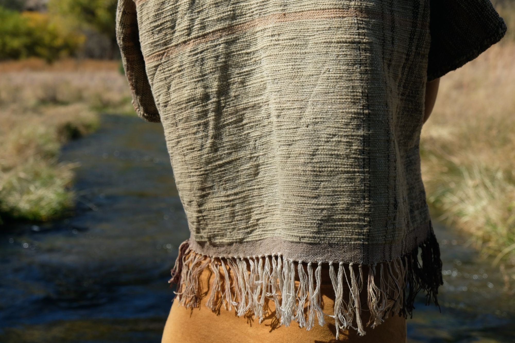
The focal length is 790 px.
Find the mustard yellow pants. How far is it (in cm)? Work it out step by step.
Position in the image: (268, 328)
Edges: (167, 322), (404, 330)
Size in pixels = √((404 - 167)² + (330 - 322)²) = 237 px
True size ≈ 36.0 cm
Distance from the camera = focal length × true size / size in pixels = 790 × 36.0 / 237 = 120.0 cm
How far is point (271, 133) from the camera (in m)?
1.131
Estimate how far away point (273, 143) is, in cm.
113.2
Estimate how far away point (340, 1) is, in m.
1.069
